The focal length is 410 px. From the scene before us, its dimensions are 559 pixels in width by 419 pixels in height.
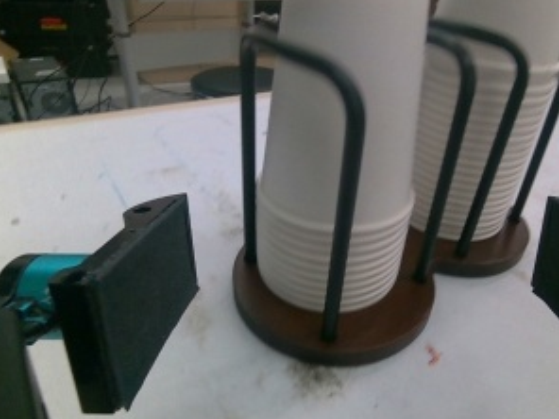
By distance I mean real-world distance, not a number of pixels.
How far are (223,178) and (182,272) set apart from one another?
228mm

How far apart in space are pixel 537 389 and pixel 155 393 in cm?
16.4

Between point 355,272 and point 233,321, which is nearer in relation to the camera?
point 355,272

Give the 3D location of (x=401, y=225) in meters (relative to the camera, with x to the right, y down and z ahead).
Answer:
(0.056, 0.007, 0.181)

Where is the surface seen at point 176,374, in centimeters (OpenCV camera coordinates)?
(-4.3, 7.0, 17.9)

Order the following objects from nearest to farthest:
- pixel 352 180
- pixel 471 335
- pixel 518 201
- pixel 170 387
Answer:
pixel 352 180 < pixel 170 387 < pixel 471 335 < pixel 518 201

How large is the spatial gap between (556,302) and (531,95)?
14.4cm

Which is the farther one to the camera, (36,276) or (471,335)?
(471,335)

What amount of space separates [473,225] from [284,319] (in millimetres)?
116

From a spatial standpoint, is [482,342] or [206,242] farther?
[206,242]

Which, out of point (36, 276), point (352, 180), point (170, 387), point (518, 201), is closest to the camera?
point (36, 276)

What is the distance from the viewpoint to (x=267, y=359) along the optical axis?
18.5 cm

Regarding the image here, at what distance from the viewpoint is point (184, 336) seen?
0.197 m

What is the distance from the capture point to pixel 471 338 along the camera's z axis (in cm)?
19.3

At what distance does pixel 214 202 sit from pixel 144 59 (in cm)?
166.2

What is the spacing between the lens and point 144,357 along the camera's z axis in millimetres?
81

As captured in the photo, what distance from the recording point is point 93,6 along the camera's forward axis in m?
2.343

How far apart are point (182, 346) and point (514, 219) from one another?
0.722 ft

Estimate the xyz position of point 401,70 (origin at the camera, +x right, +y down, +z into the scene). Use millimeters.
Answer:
(45, -51, 146)

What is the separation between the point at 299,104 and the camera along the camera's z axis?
0.506 ft

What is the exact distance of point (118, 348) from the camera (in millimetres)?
72

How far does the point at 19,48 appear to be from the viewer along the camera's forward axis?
2312 millimetres

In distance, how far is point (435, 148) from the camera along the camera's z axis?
0.728ft
